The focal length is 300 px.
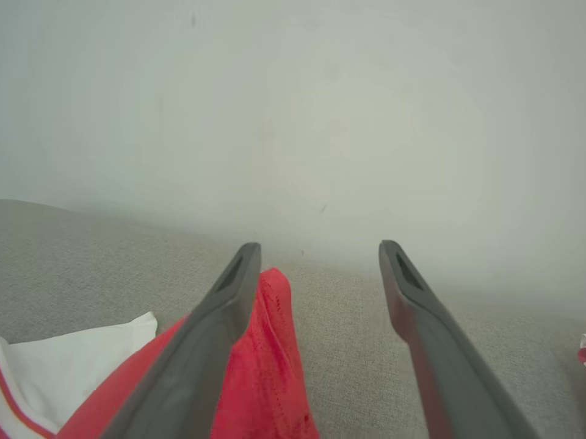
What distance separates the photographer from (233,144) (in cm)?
47.3

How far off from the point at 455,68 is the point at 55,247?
529 millimetres

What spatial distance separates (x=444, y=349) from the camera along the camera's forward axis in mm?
63

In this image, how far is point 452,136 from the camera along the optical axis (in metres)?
0.363

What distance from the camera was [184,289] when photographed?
1.058 feet

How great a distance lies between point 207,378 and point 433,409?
0.167ft

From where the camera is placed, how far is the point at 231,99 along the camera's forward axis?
1.456ft

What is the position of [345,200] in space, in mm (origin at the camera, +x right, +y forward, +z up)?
(78, 450, 28)

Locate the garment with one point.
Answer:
(257,365)

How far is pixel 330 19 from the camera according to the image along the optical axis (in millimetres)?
360

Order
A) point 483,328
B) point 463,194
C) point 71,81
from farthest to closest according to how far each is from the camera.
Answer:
point 71,81 → point 463,194 → point 483,328

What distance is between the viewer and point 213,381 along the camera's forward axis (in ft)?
0.232

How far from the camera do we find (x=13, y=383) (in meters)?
0.226

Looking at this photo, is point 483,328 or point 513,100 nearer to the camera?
point 483,328

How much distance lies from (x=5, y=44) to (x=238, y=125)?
0.427m

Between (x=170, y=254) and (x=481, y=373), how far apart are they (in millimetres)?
382

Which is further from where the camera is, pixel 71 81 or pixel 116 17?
pixel 71 81

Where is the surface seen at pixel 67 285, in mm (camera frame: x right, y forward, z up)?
(-234, 327, -69)
